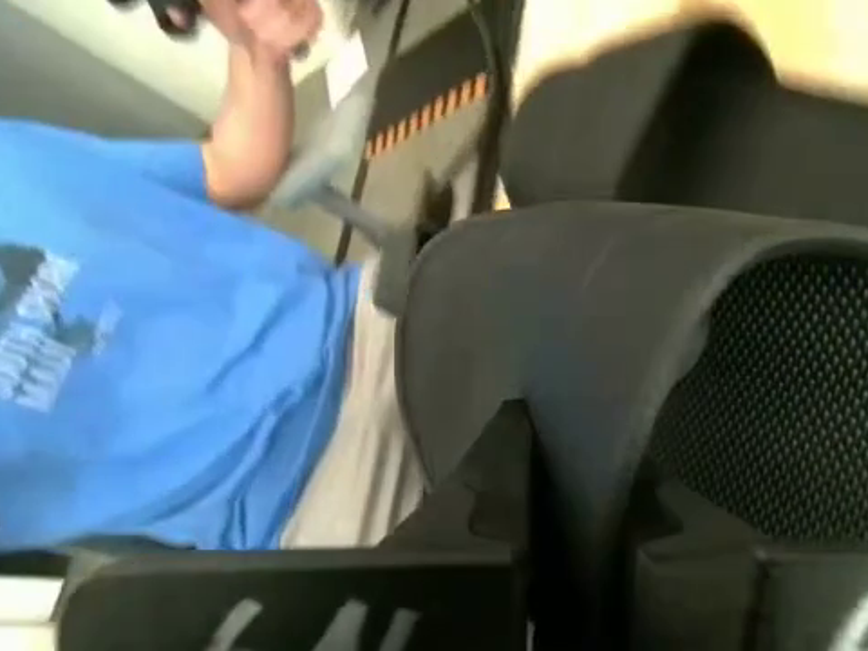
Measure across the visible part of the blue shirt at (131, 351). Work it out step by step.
Actual span ≈ 46.5 cm
Opposite edges: (131, 141), (131, 534)
Span in the image = 534 - 141 = 393 px
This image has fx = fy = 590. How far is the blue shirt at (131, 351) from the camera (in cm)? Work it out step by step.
Distance from the camera = focal length * actual span / span in the image = 590 * 46.5 / 393 = 69.8 cm
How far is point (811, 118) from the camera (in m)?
0.21
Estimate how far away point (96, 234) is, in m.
0.66
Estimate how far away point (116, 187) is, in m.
0.68
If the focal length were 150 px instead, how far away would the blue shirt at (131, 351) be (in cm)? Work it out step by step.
Distance from the camera = focal length * actual span / span in the image = 150 * 46.5 / 393 = 17.7 cm
